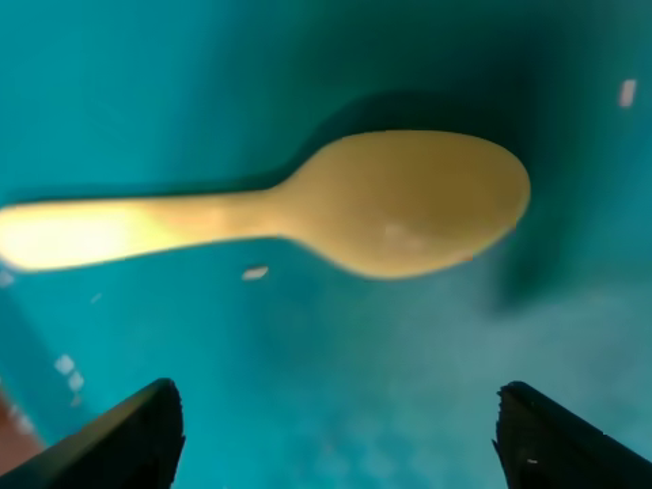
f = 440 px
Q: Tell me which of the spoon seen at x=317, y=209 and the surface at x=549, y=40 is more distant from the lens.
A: The spoon seen at x=317, y=209
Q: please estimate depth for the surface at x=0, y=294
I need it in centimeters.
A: 17.1cm
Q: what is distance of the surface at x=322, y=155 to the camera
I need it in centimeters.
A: 10.6cm
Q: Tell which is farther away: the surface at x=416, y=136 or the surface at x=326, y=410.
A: The surface at x=326, y=410
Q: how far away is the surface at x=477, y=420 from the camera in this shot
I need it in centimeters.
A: 13.1cm
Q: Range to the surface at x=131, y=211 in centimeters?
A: 13.2cm
